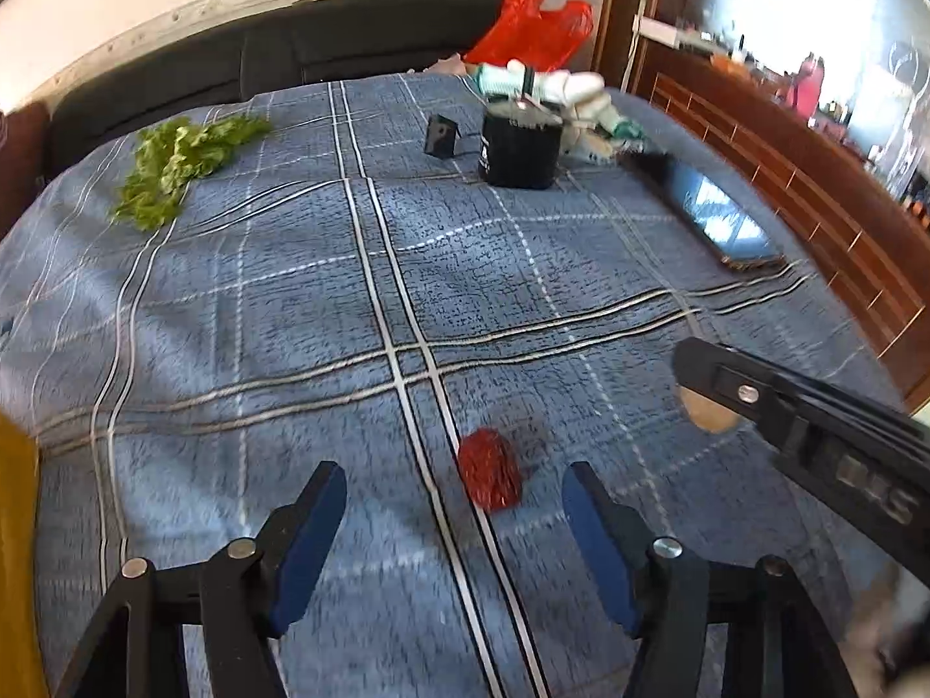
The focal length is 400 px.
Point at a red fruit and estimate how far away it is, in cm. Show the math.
Location: (487, 463)
Opposite edges: (476, 430), (500, 508)
Apparent size = √((500 - 476)² + (508 - 430)²) = 82 px
Real size ≈ 2.9 cm
Distance = focal length · real size / apparent size = 400 · 2.9 / 82 = 14.1 cm
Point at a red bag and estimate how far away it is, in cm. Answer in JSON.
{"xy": [526, 33], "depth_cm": 72.6}
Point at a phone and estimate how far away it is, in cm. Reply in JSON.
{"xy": [724, 226], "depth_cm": 23.5}
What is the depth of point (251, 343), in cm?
17.0
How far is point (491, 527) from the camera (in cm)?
13.3
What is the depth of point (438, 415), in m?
0.16
